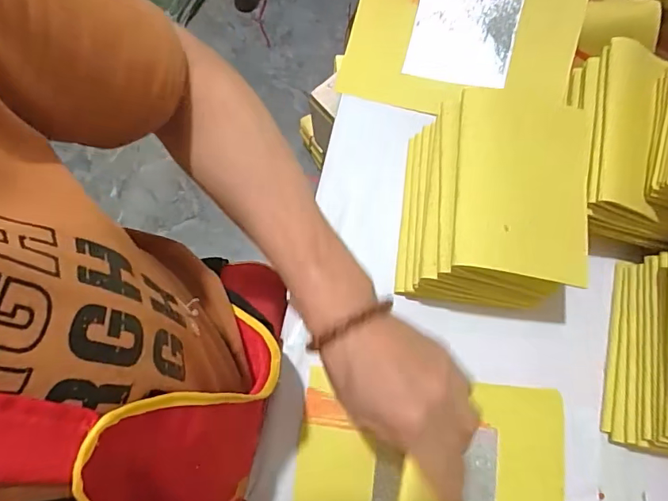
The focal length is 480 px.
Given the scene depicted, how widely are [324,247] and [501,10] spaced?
1.168 feet

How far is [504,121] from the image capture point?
42.3 centimetres

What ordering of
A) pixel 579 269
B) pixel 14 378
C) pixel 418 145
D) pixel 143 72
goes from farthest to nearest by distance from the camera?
pixel 418 145
pixel 579 269
pixel 143 72
pixel 14 378

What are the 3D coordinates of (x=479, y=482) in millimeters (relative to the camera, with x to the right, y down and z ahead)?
(124, 197, 405)

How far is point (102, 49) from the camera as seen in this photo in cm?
21.8

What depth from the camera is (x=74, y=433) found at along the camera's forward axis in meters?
0.17

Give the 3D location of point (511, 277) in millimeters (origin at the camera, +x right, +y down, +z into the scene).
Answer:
(139, 21, 372)

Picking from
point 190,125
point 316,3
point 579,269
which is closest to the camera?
point 190,125

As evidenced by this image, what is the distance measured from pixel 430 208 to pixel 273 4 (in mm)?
1508

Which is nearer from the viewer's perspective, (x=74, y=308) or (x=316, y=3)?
(x=74, y=308)

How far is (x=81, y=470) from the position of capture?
165 millimetres

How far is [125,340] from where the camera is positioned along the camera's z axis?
185 mm

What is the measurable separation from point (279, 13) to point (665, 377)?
1.62m

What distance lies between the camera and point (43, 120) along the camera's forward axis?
205 mm

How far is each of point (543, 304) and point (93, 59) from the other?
390 mm

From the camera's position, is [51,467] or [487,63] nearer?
[51,467]

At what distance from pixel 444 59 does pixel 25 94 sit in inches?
16.43

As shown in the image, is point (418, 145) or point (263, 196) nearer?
point (263, 196)

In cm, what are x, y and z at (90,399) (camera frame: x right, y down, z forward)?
(-8.8, 5.4, 17.2)

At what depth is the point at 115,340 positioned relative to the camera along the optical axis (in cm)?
18.0

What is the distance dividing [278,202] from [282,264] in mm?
38

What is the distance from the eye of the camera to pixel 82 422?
16.7 centimetres

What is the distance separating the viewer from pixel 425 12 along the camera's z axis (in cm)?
51.5
